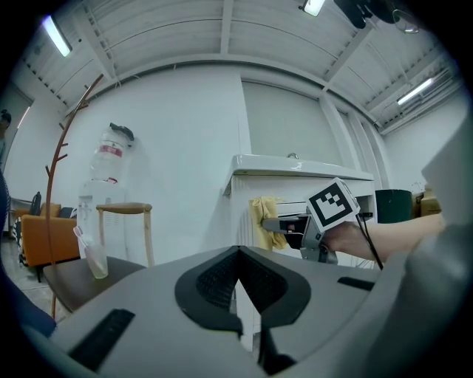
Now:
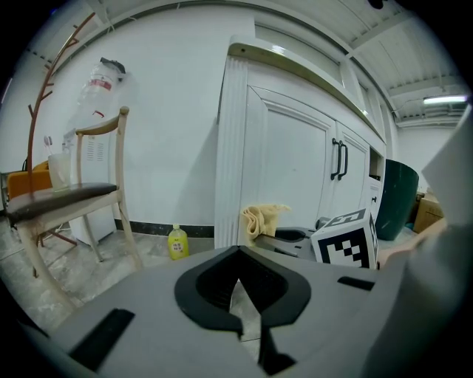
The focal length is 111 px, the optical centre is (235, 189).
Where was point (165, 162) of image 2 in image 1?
[180, 230]
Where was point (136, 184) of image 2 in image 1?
[153, 248]
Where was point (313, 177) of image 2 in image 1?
hidden
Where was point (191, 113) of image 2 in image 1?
[199, 186]
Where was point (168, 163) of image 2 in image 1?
[182, 231]
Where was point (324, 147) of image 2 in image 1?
hidden
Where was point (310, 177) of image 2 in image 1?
hidden
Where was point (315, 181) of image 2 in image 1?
hidden
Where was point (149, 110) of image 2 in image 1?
[161, 182]
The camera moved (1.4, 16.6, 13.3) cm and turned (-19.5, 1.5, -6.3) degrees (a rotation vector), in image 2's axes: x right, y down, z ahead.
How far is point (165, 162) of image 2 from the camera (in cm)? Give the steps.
Match in image 1: (180, 230)
Lens distortion: too large to triangulate
Estimated depth ≈ 62.3 cm
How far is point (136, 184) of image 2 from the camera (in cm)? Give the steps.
Match in image 1: (153, 248)
Lens distortion: too large to triangulate
Estimated depth ≈ 61.2 cm
